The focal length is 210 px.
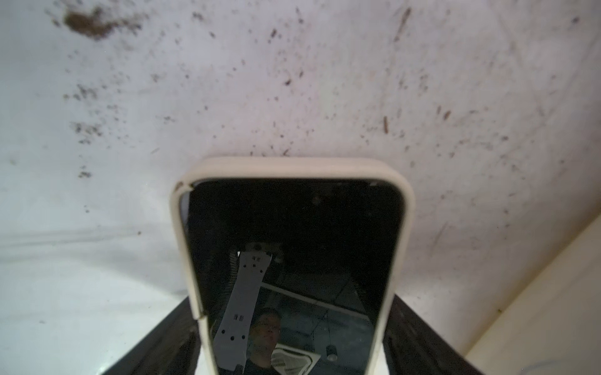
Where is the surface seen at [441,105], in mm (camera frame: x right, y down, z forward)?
(45, -23, 65)

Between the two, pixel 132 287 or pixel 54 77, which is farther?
pixel 132 287

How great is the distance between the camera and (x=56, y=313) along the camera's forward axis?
0.099 m

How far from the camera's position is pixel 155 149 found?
0.226 ft

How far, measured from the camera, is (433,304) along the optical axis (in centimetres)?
9.9

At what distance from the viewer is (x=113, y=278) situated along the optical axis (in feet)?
0.298

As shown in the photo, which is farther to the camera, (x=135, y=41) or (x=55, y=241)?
(x=55, y=241)

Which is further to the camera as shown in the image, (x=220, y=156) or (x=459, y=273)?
(x=459, y=273)

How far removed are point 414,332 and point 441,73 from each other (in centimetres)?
8.2

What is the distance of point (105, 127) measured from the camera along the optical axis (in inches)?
2.60

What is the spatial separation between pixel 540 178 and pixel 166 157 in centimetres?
13.0

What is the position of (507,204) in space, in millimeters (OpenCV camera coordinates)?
(79, 7, 78)

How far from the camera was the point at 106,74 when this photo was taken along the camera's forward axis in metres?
0.060

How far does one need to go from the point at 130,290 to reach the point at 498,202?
0.154 metres

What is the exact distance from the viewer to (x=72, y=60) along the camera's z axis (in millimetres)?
59

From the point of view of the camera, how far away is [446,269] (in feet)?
0.297

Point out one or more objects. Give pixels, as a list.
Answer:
- phone (292, 243)
- box (553, 308)

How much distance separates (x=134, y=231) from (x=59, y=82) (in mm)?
50
